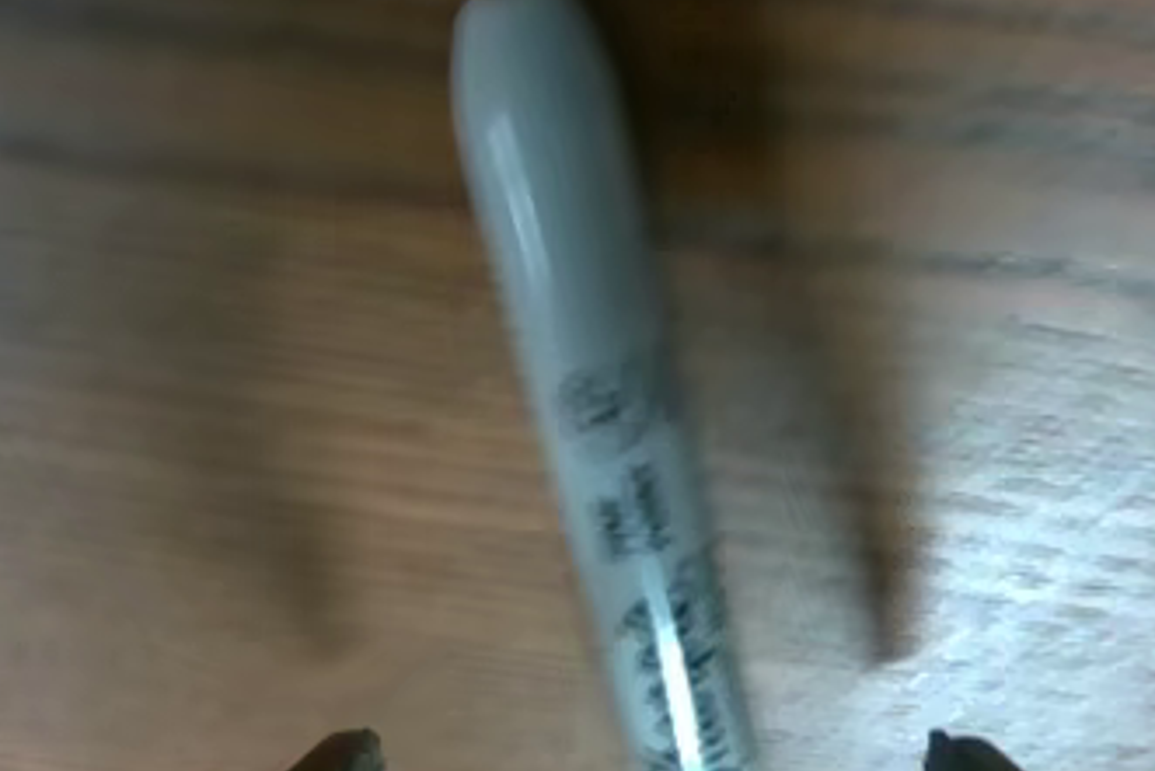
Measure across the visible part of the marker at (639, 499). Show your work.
True size ≈ 1.1 cm
Edges: (564, 517), (700, 485)
Size in pixels = sqrt((700 - 564)^2 + (517 - 485)^2) = 140 px
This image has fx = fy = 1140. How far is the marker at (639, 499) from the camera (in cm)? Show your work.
Distance = focal length * true size / size in pixels = 1140 * 1.1 / 140 = 9.0 cm
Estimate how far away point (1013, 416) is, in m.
0.093
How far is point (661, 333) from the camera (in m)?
0.084
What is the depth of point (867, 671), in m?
0.106
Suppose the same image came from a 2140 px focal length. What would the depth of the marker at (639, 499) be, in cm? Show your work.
Distance = focal length * true size / size in pixels = 2140 * 1.1 / 140 = 16.8 cm
